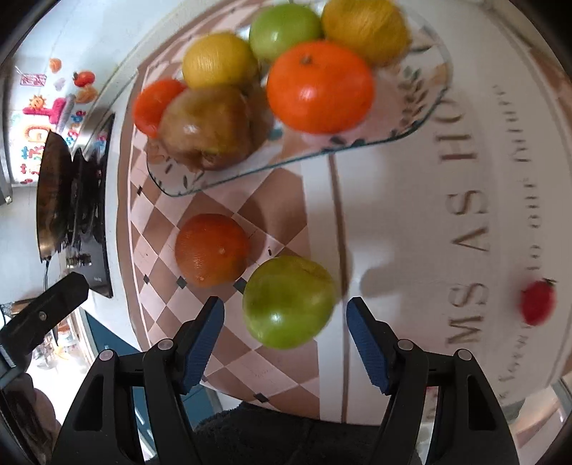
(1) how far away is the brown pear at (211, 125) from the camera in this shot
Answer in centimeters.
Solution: approx. 10.6 cm
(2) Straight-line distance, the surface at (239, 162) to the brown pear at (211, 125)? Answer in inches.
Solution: approx. 1.6 in
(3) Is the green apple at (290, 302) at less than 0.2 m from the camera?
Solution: yes
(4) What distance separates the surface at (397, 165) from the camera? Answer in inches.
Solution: approx. 4.7 in
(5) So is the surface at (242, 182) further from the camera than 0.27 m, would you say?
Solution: no
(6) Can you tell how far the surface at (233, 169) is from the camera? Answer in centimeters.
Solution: approx. 14.5 cm
